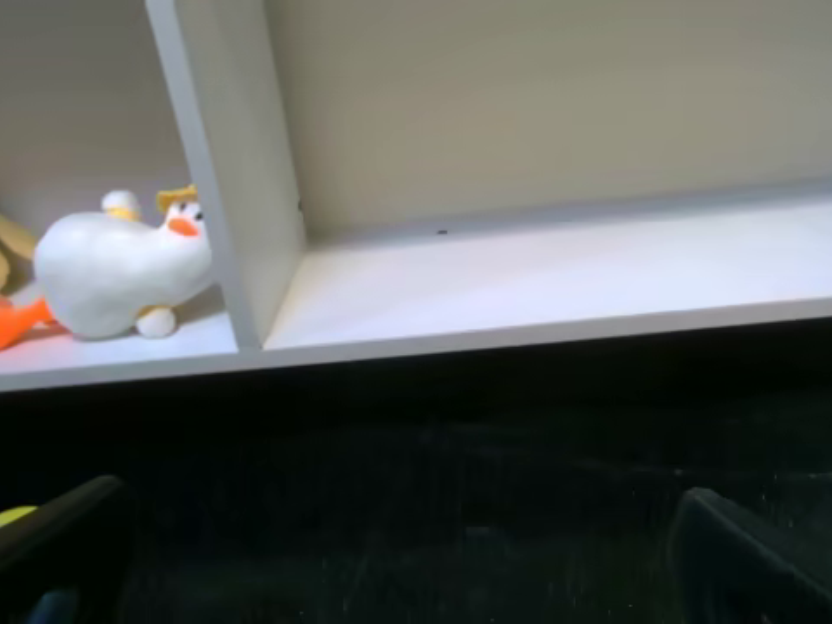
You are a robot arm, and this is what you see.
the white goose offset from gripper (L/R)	0.170 meters to the left
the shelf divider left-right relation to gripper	left
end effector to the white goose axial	0.221 meters
